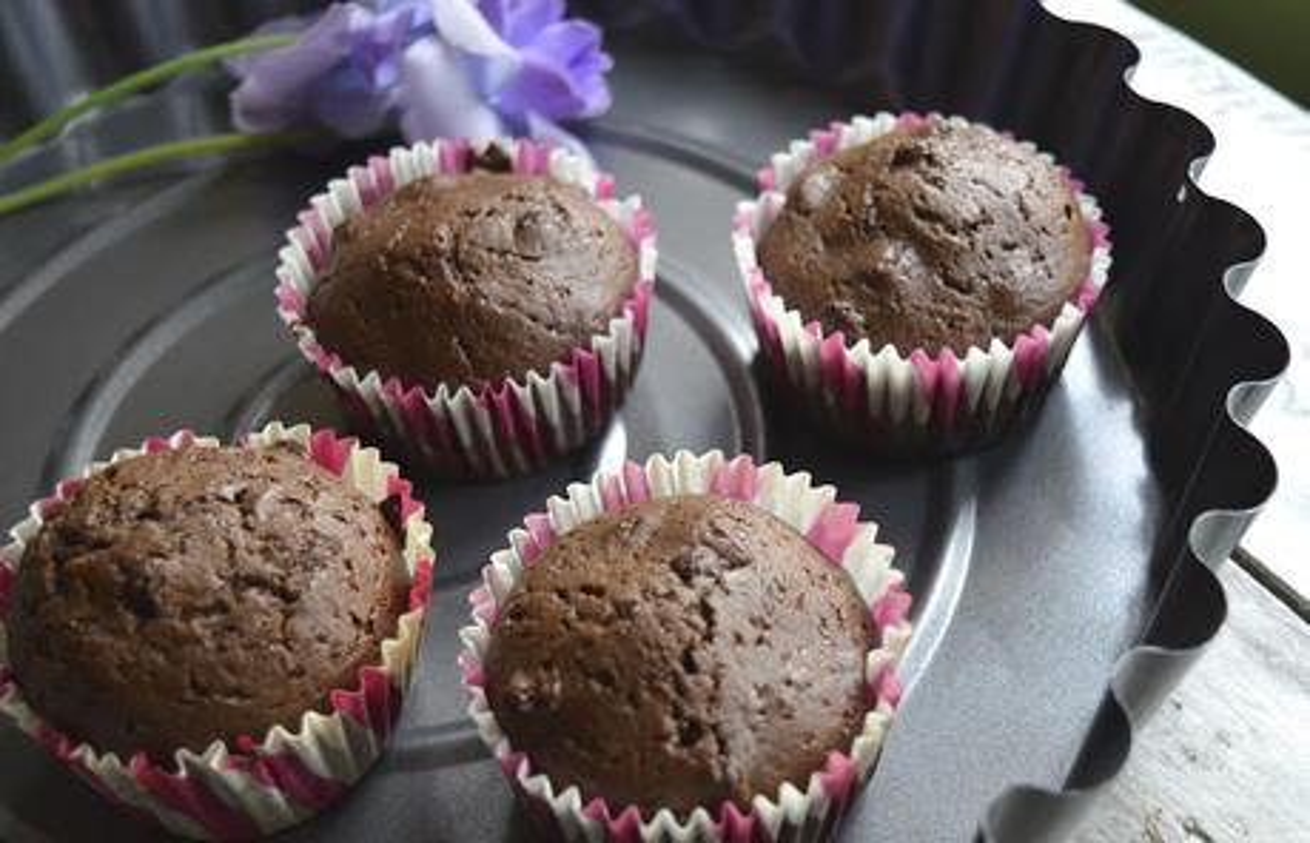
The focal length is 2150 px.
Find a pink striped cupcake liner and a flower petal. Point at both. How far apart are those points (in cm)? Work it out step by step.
Pink striped cupcake liner: at (494, 405), depth ≈ 38.0 cm
Flower petal: at (559, 75), depth ≈ 44.3 cm
Offset across the image ≈ 6.9 cm
Depth offset = 44.3 − 38.0 = 6.3 cm
Total distance = √(offset across the image² + depth offset²) = √(6.9² + 6.3²) = 9.3 cm
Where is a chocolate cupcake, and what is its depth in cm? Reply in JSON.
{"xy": [474, 300], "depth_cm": 37.8}
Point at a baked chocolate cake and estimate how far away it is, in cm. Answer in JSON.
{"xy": [682, 656], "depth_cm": 32.4}
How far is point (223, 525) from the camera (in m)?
0.340
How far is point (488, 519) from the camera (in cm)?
39.3
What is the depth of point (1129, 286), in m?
0.413
